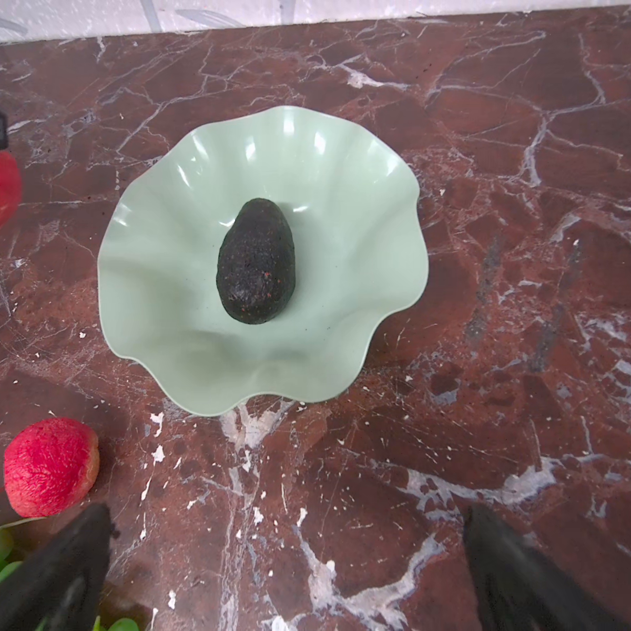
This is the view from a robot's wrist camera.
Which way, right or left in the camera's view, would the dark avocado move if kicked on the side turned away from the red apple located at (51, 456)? Left
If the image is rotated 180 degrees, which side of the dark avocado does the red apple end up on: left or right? Right
